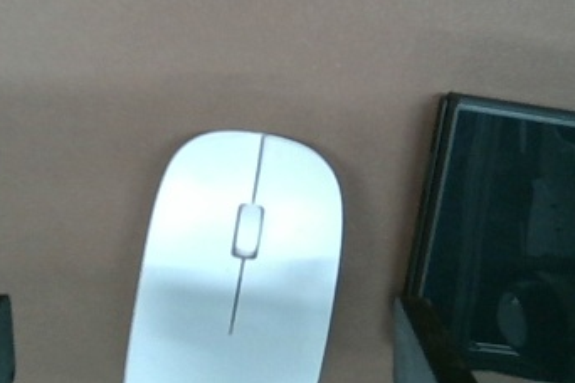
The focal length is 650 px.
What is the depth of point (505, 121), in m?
0.185
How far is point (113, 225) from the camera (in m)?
0.204
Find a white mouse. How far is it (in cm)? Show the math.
Location: (242, 254)
Edge pixels: (139, 288), (330, 320)
Apparent size = √((330 − 139)² + (320 − 288)²) = 194 px
Real size ≈ 5.4 cm
Distance from the camera = focal length × real size / apparent size = 650 × 5.4 / 194 = 18.1 cm
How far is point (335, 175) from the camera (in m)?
0.202
